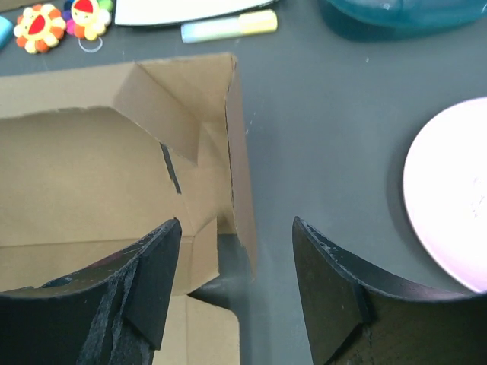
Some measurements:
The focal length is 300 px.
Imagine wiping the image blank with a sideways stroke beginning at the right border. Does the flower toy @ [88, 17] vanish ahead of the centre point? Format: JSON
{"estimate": "no"}

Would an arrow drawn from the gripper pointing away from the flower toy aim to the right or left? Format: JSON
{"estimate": "right"}

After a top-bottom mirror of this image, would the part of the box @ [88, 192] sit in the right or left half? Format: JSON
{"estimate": "left"}

